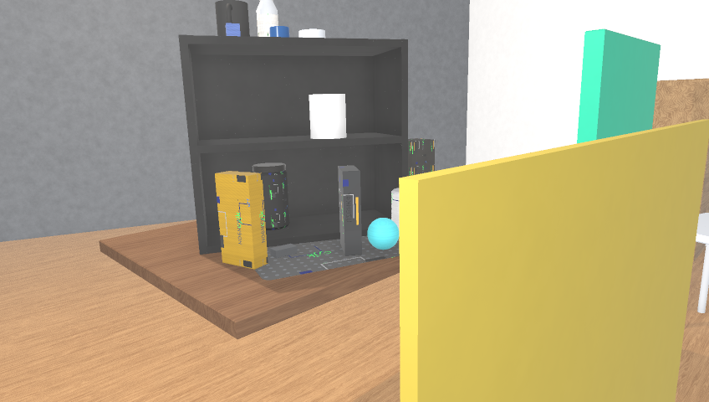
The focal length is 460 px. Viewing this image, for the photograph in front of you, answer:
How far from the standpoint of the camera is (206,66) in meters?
1.070

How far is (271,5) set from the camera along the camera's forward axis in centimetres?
103.4

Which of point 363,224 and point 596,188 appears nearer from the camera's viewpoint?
point 596,188

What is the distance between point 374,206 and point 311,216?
0.181 m

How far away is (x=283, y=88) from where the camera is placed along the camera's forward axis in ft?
3.713

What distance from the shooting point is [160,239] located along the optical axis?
1.087 m

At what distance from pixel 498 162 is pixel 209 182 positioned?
821mm

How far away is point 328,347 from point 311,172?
3.106ft

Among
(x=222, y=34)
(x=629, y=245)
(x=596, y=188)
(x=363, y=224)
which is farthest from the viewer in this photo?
(x=363, y=224)

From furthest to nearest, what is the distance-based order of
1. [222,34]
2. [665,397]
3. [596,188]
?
[665,397] > [222,34] > [596,188]

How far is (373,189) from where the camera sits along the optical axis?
49.31 inches

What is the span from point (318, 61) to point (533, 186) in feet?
2.513

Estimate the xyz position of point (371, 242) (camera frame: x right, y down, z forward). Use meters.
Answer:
(0.035, 0.085, 0.946)

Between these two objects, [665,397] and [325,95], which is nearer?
[325,95]

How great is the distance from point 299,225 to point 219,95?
36.3cm

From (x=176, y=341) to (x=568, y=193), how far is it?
1806 millimetres

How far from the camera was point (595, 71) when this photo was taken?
1807 millimetres

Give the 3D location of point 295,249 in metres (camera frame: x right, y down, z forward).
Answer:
(-0.122, 0.101, 0.948)

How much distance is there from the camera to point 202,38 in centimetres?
88.7

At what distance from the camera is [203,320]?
2138 mm

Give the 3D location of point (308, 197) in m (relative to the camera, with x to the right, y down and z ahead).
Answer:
(-0.119, -0.010, 1.202)

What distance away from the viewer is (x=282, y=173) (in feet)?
3.497
